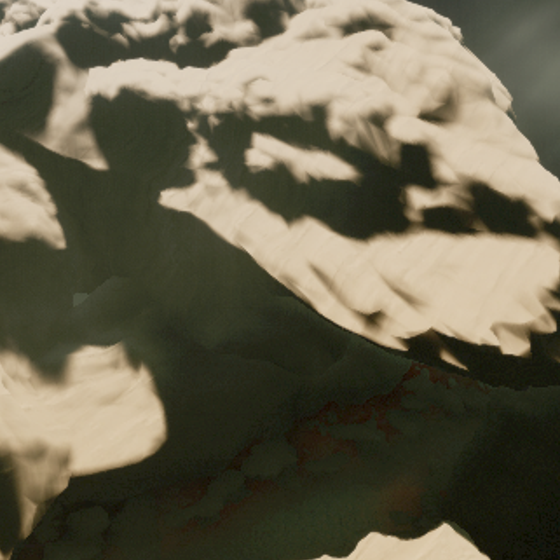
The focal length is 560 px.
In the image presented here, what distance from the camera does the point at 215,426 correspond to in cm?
2857

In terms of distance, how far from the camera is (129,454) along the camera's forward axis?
78.4ft

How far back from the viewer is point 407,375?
4840 centimetres

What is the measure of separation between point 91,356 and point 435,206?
694 inches

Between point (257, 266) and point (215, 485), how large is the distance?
39.2 ft

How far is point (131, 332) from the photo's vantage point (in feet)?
94.7

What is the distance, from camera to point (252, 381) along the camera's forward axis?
31164 millimetres

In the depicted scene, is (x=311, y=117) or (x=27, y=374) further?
(x=311, y=117)

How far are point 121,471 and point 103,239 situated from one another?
46.9ft

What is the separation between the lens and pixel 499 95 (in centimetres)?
3301

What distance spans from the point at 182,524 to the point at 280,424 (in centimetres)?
935

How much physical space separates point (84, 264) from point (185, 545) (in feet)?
53.3

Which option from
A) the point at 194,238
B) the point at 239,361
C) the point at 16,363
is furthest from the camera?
the point at 239,361

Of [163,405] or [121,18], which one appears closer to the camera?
[163,405]

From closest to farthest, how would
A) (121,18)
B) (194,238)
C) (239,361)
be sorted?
(194,238) → (239,361) → (121,18)

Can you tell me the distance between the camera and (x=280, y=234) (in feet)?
84.5

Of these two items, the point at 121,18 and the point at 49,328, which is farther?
the point at 121,18

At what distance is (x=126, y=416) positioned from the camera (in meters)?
25.2

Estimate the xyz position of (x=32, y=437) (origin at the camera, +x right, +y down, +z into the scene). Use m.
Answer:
(-9.95, 6.27, 21.24)

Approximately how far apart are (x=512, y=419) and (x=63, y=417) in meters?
24.5

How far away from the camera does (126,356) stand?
27.5 meters

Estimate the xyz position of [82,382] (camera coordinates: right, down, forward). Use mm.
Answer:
(-9403, 4870, 25433)

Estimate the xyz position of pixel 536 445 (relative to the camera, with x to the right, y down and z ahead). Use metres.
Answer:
(13.51, 8.92, 31.43)
